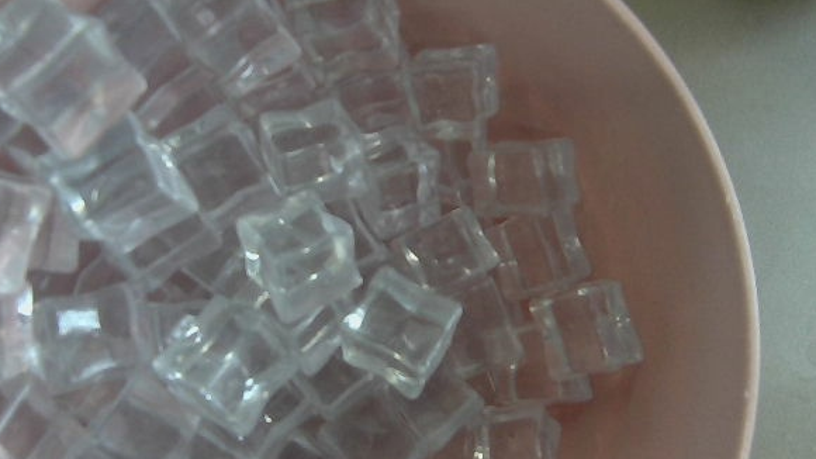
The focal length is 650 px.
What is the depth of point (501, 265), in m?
0.191
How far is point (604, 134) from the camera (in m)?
0.175
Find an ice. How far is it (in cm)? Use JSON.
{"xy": [49, 65], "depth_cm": 12.3}
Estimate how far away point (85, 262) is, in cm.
15.4
